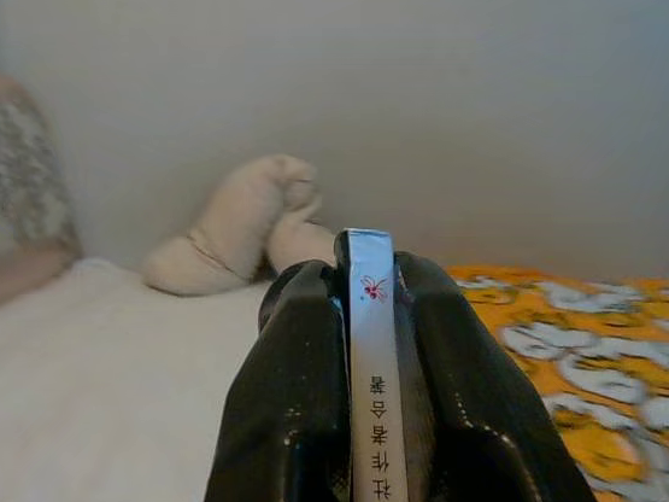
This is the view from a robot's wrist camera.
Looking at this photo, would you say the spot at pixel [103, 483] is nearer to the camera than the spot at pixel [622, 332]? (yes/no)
yes

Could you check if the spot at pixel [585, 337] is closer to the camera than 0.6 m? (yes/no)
no

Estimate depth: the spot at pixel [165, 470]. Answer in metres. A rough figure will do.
0.51

